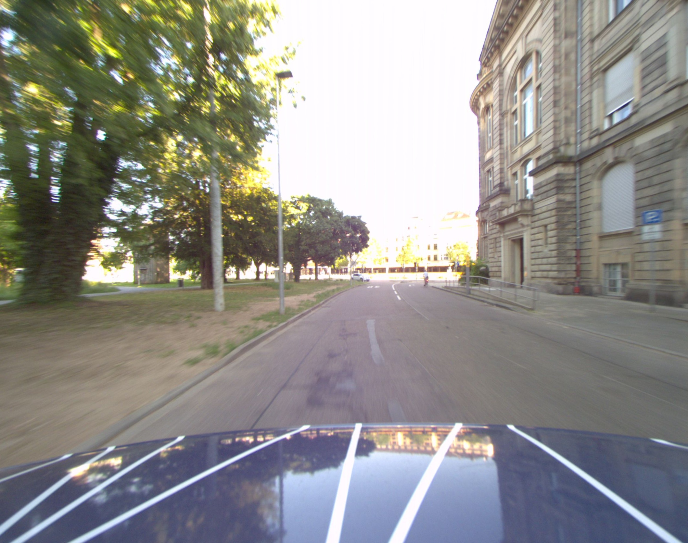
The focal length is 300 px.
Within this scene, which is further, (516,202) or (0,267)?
(0,267)

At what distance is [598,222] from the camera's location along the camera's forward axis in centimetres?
1295

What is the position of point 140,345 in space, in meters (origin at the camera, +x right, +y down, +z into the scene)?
(-4.39, 1.61, 6.63)

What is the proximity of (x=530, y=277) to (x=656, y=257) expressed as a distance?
6165 millimetres

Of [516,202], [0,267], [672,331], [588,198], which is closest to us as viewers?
[672,331]

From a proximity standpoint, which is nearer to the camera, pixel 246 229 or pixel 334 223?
pixel 246 229

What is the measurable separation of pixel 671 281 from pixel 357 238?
85.2ft

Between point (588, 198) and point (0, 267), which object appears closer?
point (588, 198)

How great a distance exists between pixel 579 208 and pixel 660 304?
571 cm

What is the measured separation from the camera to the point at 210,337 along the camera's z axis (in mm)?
7554

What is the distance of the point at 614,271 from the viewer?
1226cm

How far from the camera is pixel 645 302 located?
34.3 ft

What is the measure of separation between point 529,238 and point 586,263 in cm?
332

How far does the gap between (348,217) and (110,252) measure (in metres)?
25.2

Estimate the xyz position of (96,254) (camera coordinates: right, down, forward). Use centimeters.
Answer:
(-869, -58, 1093)

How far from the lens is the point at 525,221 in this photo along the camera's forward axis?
1635cm

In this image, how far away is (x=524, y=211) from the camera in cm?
1631

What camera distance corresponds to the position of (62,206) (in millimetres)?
9117

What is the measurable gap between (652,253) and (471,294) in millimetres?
8481

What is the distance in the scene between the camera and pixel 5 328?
293 inches

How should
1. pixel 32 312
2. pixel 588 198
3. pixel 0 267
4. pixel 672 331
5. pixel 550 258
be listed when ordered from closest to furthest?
1. pixel 672 331
2. pixel 32 312
3. pixel 588 198
4. pixel 550 258
5. pixel 0 267

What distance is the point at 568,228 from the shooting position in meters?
13.9

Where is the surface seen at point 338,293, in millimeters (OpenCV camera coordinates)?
(-364, 1600, 21245)
